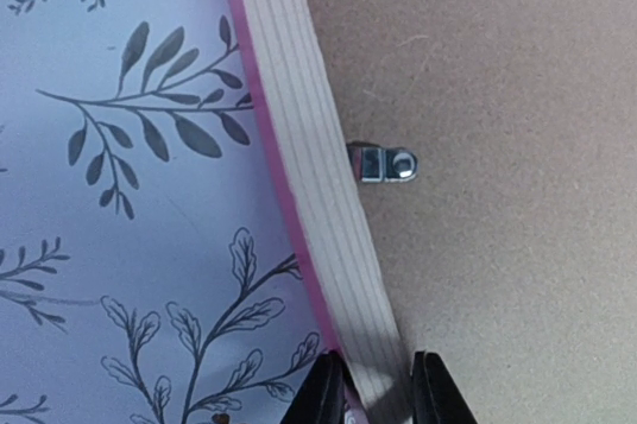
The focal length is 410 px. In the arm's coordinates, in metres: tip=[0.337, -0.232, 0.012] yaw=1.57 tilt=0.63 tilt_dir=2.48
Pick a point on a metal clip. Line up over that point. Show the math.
Metal clip: at (376, 164)
Where the gripper would land: (373, 366)
Error right in the picture: about 0.001 m
Error up in the picture: about 0.052 m
Picture right, in the arm's axes = (cos(yaw), sin(yaw)) = (cos(1.57), sin(1.57)) = (0.001, 1.000)
Picture up, in the arm's axes = (-sin(yaw), cos(yaw)) = (-1.000, 0.001)
Move = error right * picture right + error up * picture up = 0.001 * (0.001, 1.000) + 0.052 * (-1.000, 0.001) = (-0.052, 0.001) m
New position = tip + move = (0.337, -0.232) + (-0.052, 0.001) = (0.285, -0.231) m
Length of the move = sqrt((-0.052)^2 + 0.001^2) = 0.052 m
Lined up before moving (within 0.02 m)? 0.052 >= 0.02, so no
